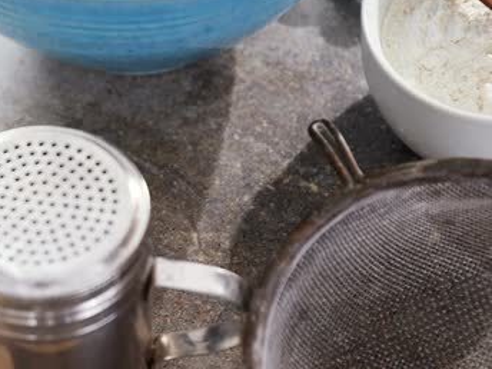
The shaker handle at pixel <202, 286> has a width of 0.031 m.
The distance between the camera and the perforated shaker lid comes out to 0.575 m.
The distance between the lens and the shaker handle at pixel <202, 286> is 0.575 m.
